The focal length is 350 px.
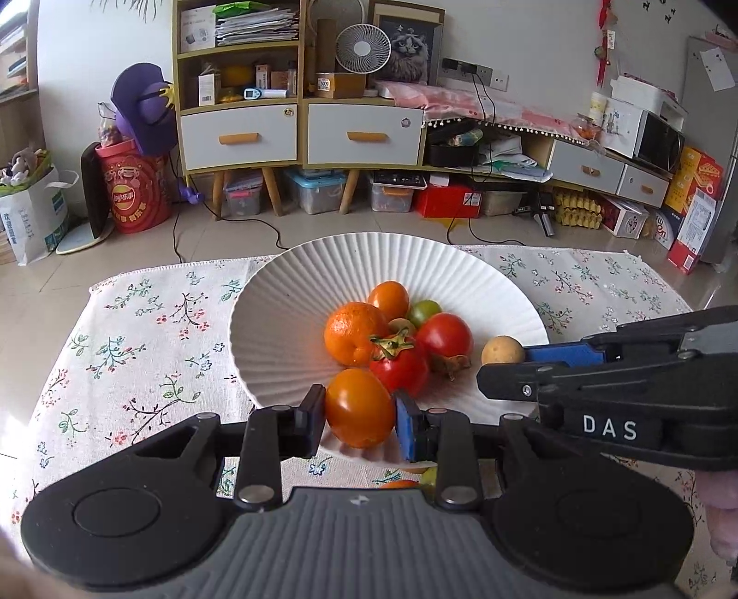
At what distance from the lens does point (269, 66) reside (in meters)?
0.869

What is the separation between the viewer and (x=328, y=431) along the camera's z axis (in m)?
0.154

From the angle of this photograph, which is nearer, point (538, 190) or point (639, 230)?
point (538, 190)

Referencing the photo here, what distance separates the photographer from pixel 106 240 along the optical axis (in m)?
0.976

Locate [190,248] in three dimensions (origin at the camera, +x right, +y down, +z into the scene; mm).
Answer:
(-515, -206, 948)

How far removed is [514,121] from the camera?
37.90 inches

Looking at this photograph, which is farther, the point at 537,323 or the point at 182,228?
the point at 182,228

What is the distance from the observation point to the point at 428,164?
1046mm

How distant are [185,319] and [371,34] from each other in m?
1.063

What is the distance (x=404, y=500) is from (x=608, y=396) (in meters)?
0.067

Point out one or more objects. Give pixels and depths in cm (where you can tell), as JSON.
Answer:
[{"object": "floral tablecloth", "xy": [139, 332], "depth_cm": 24.4}, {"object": "orange fruit", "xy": [399, 484]}, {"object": "green fruit", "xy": [429, 474]}, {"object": "brown kiwi-like fruit", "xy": [502, 350], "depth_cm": 16.3}, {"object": "small orange tomato", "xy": [389, 299], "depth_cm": 24.0}, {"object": "mandarin", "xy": [353, 336], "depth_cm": 20.3}]

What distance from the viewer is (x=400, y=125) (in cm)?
93.7

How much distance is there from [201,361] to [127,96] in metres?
1.043

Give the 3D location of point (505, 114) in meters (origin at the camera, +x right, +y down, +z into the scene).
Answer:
(0.499, -0.686, 0.952)

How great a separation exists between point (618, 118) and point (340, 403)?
1.776m

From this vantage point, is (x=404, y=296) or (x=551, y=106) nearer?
(x=404, y=296)

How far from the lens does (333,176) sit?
1086 millimetres

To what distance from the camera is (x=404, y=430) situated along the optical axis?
113 millimetres
